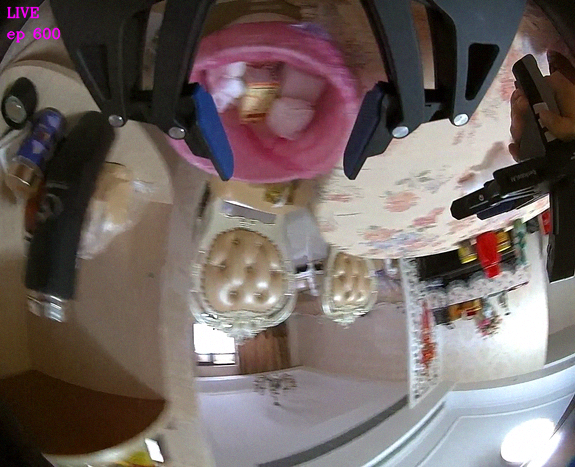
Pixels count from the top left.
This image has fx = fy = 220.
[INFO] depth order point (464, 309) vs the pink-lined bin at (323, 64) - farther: point (464, 309)
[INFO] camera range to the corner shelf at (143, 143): 22 centimetres
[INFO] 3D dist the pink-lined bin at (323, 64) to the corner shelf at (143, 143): 23 centimetres
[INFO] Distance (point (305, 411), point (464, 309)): 283 centimetres
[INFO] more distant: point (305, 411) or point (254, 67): point (305, 411)
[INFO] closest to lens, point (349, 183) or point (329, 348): point (349, 183)
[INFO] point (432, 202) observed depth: 48 centimetres
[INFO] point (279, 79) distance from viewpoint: 28 centimetres
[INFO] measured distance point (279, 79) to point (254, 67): 5 centimetres
